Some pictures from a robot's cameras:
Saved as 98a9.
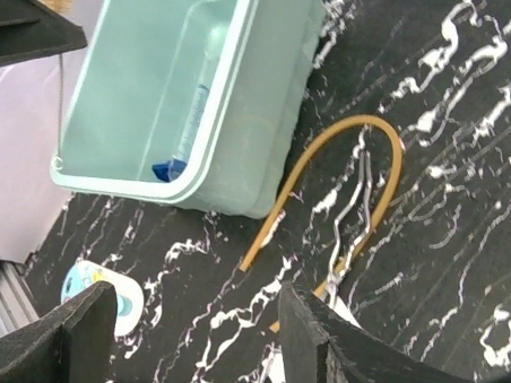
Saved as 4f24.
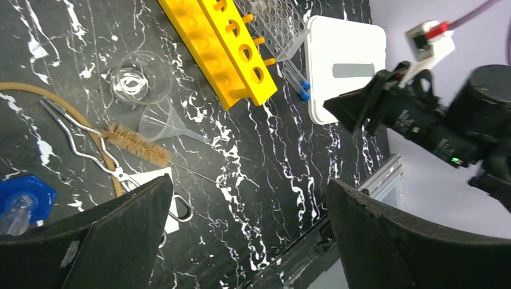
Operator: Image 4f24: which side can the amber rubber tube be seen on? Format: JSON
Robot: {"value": "left"}
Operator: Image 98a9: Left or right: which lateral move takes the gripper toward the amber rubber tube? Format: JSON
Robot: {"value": "right"}
